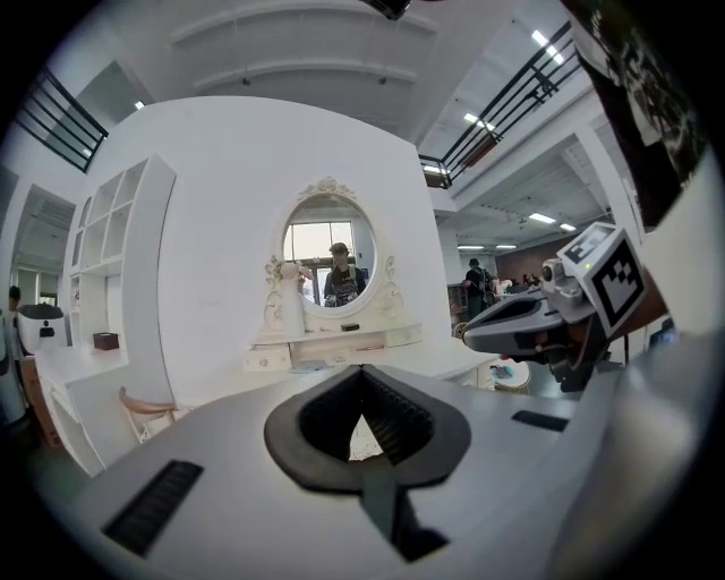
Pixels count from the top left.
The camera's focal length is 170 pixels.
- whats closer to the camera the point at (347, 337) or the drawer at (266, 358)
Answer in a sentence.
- The drawer at (266, 358) is closest.
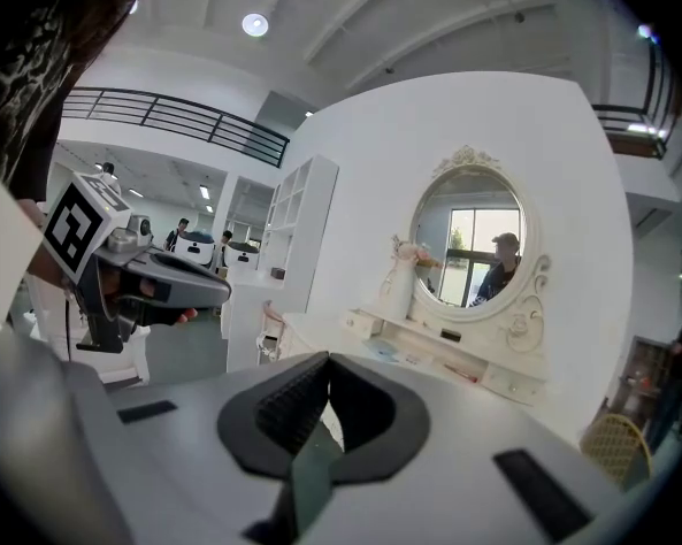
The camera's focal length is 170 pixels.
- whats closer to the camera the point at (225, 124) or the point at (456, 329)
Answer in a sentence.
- The point at (456, 329) is closest.
